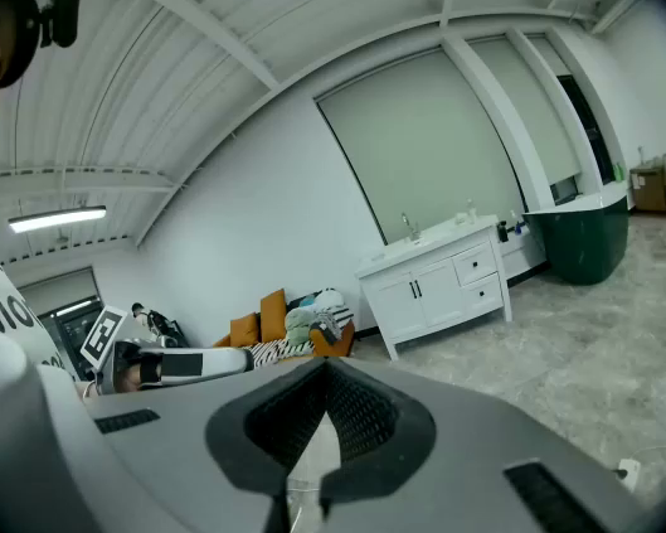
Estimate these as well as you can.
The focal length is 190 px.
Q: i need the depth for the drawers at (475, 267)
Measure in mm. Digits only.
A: 1095
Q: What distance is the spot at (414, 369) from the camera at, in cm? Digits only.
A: 119.1
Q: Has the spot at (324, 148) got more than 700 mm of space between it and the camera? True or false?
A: true
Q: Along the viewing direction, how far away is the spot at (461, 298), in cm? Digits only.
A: 116.1
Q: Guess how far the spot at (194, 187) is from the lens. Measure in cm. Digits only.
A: 210.8
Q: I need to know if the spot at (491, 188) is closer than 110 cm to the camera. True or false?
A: false
